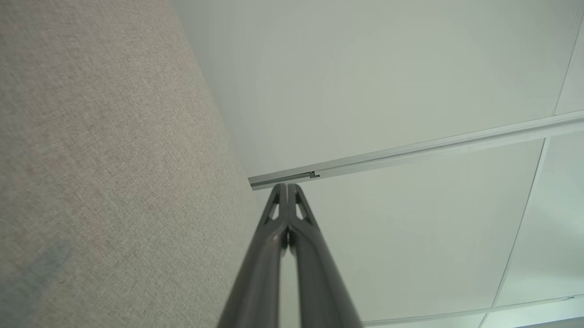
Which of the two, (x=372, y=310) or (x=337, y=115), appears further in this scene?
(x=372, y=310)

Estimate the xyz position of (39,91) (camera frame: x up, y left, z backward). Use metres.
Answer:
(0.040, 0.144, -0.122)

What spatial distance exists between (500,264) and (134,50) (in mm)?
1300

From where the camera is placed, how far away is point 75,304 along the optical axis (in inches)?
4.72

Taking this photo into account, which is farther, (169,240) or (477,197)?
(477,197)

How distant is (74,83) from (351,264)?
1014mm

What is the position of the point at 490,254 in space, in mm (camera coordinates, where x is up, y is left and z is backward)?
(-373, -782, -850)

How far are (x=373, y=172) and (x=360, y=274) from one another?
514 mm

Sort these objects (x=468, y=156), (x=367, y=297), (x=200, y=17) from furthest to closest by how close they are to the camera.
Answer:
(x=367, y=297)
(x=468, y=156)
(x=200, y=17)

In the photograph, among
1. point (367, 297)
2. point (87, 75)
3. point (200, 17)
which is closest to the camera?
point (87, 75)

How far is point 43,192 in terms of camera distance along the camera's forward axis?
11.6 cm

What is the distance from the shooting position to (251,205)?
15.34 inches

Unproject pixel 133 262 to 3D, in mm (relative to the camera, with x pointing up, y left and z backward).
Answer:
(-74, 112, -159)

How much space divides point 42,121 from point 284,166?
2.066ft

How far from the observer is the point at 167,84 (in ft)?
0.77

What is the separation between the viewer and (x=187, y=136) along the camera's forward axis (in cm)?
25.1

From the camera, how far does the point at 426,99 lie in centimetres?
59.3

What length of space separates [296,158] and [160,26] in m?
0.52

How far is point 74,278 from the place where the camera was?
0.12 m

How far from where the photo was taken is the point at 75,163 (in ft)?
0.44

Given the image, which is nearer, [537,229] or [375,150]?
[375,150]

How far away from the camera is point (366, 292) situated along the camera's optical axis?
1016mm

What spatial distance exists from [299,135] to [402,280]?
79.9 cm
